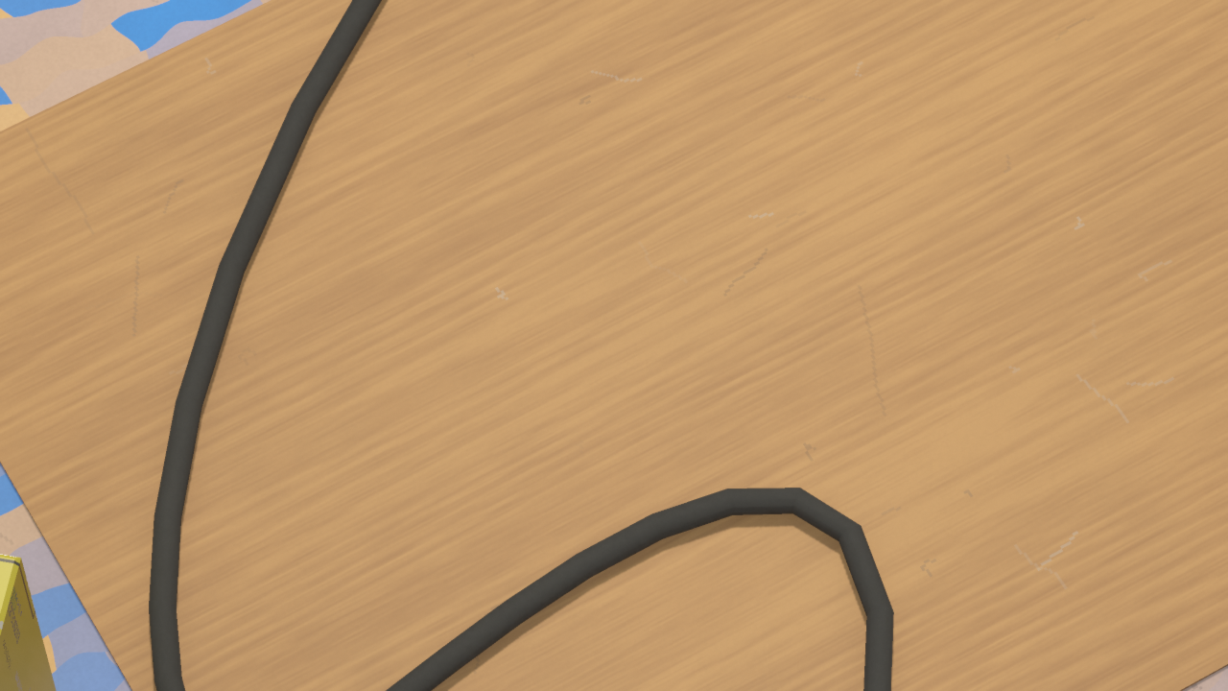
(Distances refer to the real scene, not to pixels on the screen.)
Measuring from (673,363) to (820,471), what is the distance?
0.115 ft

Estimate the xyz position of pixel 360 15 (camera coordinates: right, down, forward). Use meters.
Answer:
(-0.049, -0.063, 0.898)

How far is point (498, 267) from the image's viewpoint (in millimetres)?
878

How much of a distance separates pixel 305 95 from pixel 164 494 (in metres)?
0.09

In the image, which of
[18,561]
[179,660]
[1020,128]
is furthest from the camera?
[1020,128]

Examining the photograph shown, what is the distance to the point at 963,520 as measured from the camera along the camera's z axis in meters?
0.85

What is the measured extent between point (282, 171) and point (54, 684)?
11.7cm

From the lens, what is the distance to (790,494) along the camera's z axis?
85.0cm

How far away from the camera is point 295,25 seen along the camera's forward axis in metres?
0.90

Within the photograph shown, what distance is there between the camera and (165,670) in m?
0.83

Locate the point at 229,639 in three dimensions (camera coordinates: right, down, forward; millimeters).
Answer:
(-69, 53, 842)

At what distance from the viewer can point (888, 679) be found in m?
0.83

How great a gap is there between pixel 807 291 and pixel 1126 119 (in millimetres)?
72

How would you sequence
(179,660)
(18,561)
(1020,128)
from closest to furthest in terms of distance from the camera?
(18,561) → (179,660) → (1020,128)

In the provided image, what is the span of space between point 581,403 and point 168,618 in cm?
8.7

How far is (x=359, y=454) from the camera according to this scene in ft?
2.82

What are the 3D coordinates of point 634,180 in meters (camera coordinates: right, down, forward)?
(0.004, -0.031, 0.886)

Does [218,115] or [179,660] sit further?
[218,115]

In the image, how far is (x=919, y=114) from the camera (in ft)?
2.93

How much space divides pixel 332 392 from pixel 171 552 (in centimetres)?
4.5

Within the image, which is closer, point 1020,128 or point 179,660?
point 179,660

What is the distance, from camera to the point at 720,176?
0.89m
